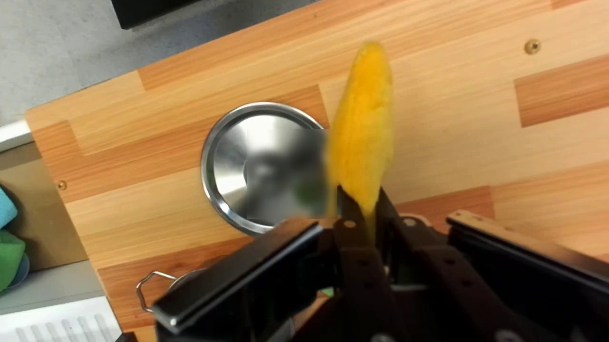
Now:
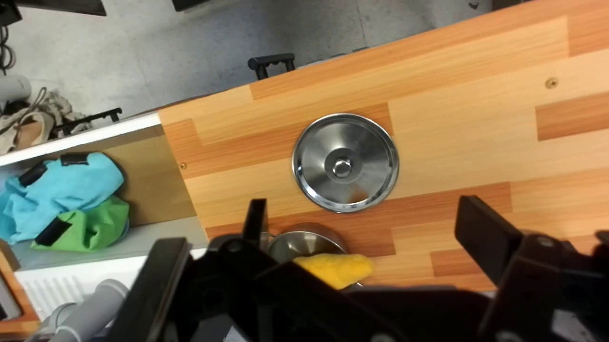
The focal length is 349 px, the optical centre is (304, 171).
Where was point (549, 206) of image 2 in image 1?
[544, 217]
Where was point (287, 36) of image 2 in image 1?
hidden
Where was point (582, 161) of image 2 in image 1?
[582, 152]
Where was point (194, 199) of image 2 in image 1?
[80, 229]
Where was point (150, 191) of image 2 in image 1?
[53, 224]
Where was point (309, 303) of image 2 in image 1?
on the gripper
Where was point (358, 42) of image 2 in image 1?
hidden
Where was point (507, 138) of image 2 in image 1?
[480, 126]
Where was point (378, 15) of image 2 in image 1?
hidden
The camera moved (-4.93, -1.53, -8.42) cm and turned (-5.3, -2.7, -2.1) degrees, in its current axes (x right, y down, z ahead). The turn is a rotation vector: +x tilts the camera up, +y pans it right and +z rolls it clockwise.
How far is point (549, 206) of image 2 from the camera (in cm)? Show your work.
Same point in image 1: (544, 217)
Lens distortion: small
Corrected for the turn = (544, 217) rotated by (5.3, 2.7, 2.1) degrees = (565, 195)
Shift in x = 565 - 549 = 16 px
Pixels from centre = 565 - 304 = 261 px
Depth = (focal length * move right - pixels from centre * move ahead) / shift = (349 * (-4.93) - 261 * (-8.42)) / 16 = (-1720.57 - (-2197.62)) / 16 = 477.05 / 16 = 29.8 cm
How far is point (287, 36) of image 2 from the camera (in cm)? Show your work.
Same point in image 1: hidden, so can't triangulate
Depth by eye ~ 83.8 cm
